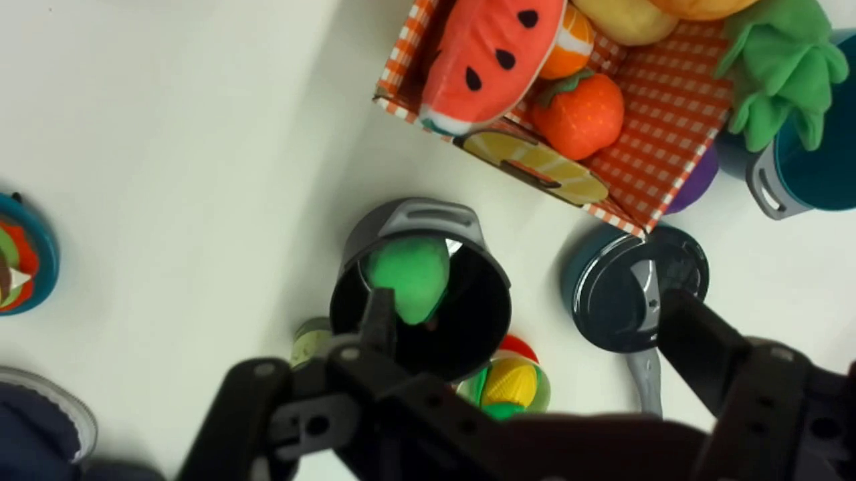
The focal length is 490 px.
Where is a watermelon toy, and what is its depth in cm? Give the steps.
Pixel: (486, 65)
Opposite edges: (439, 44), (536, 78)
Span in pixels = sqrt((536 - 439)^2 + (78 - 44)^2) = 103 px
True span ≈ 4.7 cm
Depth = focal length * true span / span in pixels = 490 * 4.7 / 103 = 22.4 cm
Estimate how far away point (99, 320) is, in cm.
36.9
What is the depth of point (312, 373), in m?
0.116
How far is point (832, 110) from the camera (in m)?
0.331
